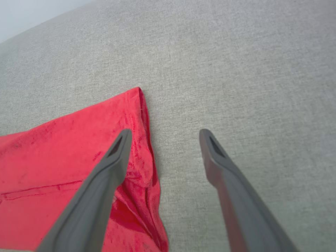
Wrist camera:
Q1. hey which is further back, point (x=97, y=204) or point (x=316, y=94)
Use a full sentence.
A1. Seen from the camera, of point (x=97, y=204) and point (x=316, y=94) the further one is point (x=316, y=94).

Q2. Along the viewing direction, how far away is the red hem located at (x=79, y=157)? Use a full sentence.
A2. Relative to the camera, the red hem located at (x=79, y=157) sits at a depth of 183 mm.

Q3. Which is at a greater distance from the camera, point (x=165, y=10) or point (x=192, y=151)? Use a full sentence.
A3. Of the pair point (x=165, y=10) and point (x=192, y=151), the one farther out is point (x=165, y=10).

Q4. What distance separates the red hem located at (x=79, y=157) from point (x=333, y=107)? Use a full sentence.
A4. A string stretched from the red hem located at (x=79, y=157) to point (x=333, y=107) would measure 253 mm.

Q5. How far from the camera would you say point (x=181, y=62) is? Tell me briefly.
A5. The distance between the lens and point (x=181, y=62) is 206 mm.

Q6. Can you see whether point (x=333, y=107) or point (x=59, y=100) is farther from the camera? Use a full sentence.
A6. From the camera's viewpoint, the farther of point (x=333, y=107) and point (x=59, y=100) is point (x=59, y=100).

